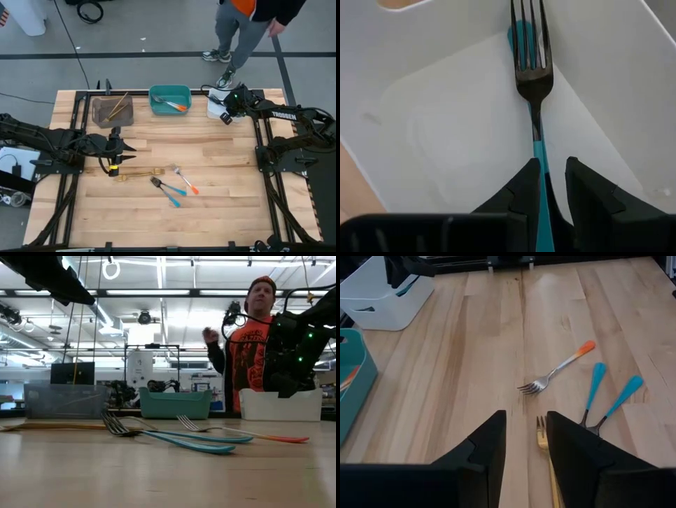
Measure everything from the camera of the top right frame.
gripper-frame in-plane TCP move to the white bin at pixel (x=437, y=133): 7.2 centimeters left, then 0.2 centimeters up
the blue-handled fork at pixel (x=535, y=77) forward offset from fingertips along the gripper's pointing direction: 4.9 centimeters
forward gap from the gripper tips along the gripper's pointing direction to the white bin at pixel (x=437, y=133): 3.7 centimeters
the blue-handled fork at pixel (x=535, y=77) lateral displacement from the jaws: 1.0 centimeters left
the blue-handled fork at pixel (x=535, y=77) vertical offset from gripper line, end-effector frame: 3.5 centimeters up
